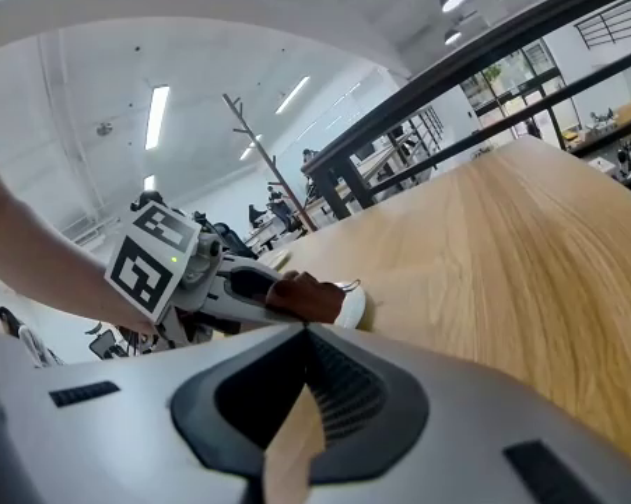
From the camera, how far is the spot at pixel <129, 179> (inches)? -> 120.3 inches
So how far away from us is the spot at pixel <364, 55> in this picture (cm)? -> 231.3 centimetres
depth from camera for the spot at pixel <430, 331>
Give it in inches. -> 7.4 inches
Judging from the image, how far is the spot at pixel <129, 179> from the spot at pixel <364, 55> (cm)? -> 471.3 centimetres
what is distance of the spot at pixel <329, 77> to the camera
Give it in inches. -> 155.9 inches
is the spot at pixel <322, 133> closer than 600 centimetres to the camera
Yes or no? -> yes
